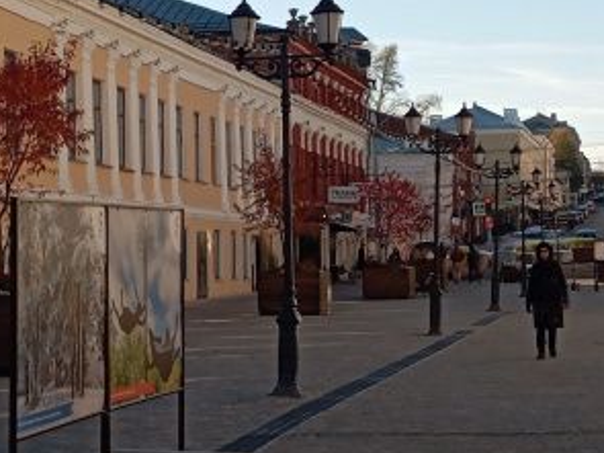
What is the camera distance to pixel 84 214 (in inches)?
403

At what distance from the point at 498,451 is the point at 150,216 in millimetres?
3707

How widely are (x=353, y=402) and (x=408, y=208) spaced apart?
56.0 metres

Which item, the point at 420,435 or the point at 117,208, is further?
the point at 420,435

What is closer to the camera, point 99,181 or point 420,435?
point 420,435

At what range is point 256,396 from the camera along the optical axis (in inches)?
744

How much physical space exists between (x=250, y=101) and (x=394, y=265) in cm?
1357

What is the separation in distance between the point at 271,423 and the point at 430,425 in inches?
59.6

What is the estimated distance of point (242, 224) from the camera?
216 feet

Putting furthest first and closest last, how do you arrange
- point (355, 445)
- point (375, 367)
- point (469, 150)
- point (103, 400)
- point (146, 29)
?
point (146, 29)
point (469, 150)
point (375, 367)
point (355, 445)
point (103, 400)

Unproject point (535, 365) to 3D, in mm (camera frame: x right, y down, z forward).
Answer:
(3287, 1966, 23909)

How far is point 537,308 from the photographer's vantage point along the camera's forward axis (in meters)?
25.3

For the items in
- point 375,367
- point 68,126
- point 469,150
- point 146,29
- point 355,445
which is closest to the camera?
point 355,445

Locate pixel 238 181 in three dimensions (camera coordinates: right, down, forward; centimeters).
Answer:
(-247, -175, 6496)

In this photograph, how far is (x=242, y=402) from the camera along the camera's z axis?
18.1 metres

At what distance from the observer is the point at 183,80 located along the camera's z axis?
187ft

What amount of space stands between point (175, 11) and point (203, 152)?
1834 cm

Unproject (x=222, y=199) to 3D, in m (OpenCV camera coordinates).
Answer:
(-3.00, -1.00, 62.68)

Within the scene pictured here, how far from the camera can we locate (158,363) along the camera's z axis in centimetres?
1176

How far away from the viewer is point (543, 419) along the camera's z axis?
1615 cm

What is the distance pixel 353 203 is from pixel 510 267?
4578 cm

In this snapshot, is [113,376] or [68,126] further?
[68,126]

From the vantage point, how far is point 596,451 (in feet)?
44.2
